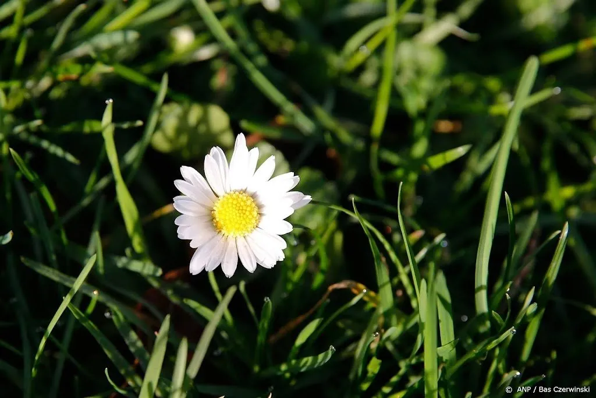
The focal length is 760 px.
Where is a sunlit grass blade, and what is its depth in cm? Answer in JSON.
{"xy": [498, 188], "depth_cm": 13.0}
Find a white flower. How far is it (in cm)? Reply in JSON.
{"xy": [236, 210], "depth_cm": 12.5}
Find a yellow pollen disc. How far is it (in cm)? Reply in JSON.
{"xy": [235, 214], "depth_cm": 12.5}
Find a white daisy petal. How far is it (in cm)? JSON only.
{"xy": [239, 164], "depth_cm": 12.5}
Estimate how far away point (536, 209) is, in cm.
15.5
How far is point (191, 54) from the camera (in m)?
0.16
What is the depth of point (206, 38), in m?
0.16
